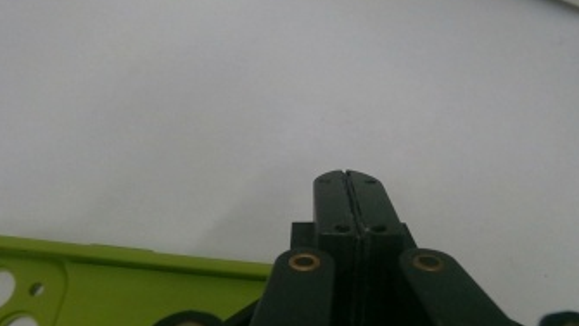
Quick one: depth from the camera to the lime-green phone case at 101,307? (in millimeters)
Depth: 118 millimeters.
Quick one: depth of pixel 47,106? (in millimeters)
Depth: 155 millimeters.
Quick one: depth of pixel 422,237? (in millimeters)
Depth: 126 millimeters.
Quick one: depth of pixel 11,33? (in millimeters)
Depth: 174 millimeters.
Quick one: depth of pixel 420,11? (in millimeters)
Depth: 176 millimeters.
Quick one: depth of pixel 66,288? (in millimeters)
Depth: 121 millimeters.
